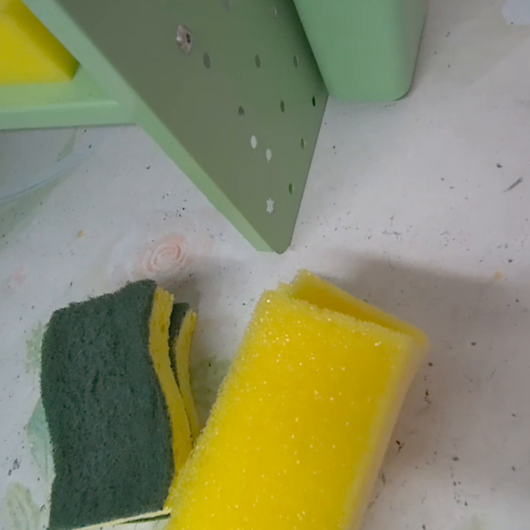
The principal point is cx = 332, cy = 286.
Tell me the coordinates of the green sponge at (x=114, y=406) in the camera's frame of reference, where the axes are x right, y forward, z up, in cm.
(-10.4, 23.1, -4.1)
